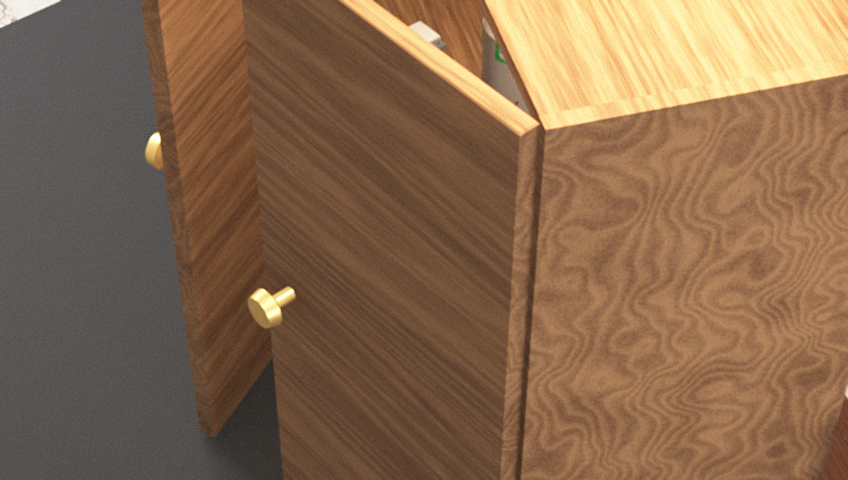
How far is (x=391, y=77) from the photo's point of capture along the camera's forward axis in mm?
993

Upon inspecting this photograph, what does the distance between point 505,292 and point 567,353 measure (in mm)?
71

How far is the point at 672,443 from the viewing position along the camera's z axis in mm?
1154

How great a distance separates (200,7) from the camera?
1.244m

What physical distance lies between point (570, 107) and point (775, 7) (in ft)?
0.468

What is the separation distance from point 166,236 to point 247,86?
14.51 inches

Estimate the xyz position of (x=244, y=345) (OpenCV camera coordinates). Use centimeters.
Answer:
(-15.0, 8.8, 151.5)

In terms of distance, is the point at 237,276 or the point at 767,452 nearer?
the point at 767,452

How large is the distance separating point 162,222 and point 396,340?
60.3cm

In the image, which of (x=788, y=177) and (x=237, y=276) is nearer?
(x=788, y=177)

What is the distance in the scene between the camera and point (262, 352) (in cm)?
155.7

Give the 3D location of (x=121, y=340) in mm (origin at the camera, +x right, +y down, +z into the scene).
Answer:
(-267, 89, 1601)

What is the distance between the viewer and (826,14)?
98.8 cm

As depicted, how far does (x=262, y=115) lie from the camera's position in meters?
1.141

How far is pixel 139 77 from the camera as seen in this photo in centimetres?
184.4

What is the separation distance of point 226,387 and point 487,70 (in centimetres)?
39.2

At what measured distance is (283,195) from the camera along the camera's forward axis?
1.175 meters

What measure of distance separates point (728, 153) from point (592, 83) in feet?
0.284

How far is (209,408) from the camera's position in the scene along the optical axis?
1.493 metres

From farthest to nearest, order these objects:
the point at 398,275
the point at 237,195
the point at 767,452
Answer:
the point at 237,195
the point at 767,452
the point at 398,275

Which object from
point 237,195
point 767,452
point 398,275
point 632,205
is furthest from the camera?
point 237,195

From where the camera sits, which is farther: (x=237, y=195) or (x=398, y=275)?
(x=237, y=195)

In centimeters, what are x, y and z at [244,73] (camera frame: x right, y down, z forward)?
(-13.3, -12.3, 134.3)
